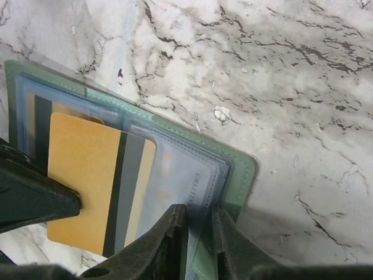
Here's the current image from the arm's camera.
Prompt: How far ahead of the fingertips, along the approach axis, is the gold card seen at <85, 177>? Roughly is fine. Write numbers in words.
Response: three centimetres

Prompt: Is the wallet seen at <241, 177> less than 5.7 centimetres from where the fingers end? Yes or no?
Response: yes

Prompt: Lateral offset, tool tip to the gold card seen at <85, 177>? Roughly is fine. Write numbers in words.
Response: left six centimetres

